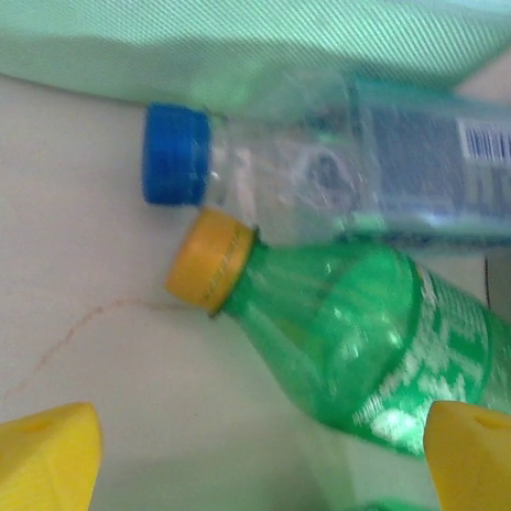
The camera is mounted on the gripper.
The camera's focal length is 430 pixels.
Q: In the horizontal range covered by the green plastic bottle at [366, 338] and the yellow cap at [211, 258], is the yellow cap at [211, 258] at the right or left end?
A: Left
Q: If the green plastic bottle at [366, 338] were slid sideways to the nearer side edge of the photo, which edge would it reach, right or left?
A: Right
